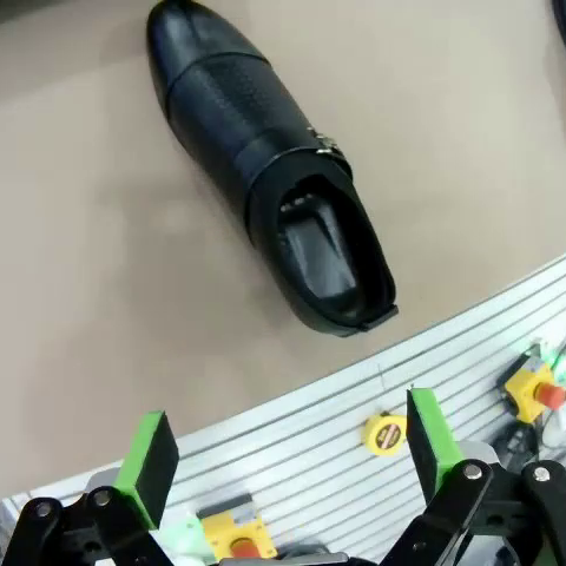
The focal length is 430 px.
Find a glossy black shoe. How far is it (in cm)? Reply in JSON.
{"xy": [282, 173], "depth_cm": 22.8}
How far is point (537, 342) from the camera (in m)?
0.628
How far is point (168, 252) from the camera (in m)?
0.308
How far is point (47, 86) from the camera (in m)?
0.261
